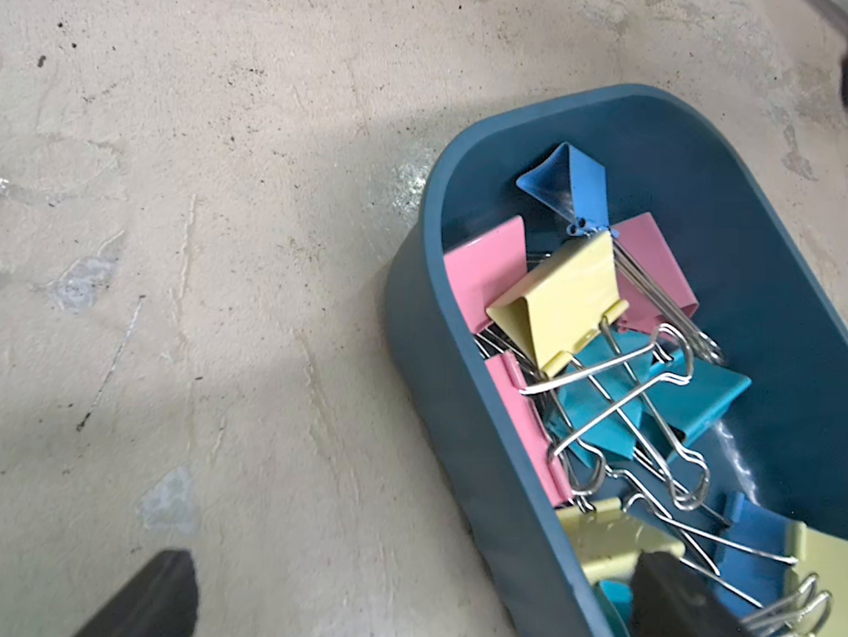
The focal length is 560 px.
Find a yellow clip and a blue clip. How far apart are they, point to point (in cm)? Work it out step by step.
Yellow clip: at (549, 310), depth ~ 20.4 cm
Blue clip: at (565, 182), depth ~ 21.4 cm
Difference in the image plane ~ 4.6 cm
Depth difference = 21.4 - 20.4 = 1.0 cm
Straight-line distance = sqrt(difference in the image plane**2 + depth difference**2) = sqrt(4.6**2 + 1.0**2) = 4.7 cm
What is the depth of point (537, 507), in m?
0.13
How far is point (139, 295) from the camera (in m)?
0.18
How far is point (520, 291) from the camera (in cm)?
20.4
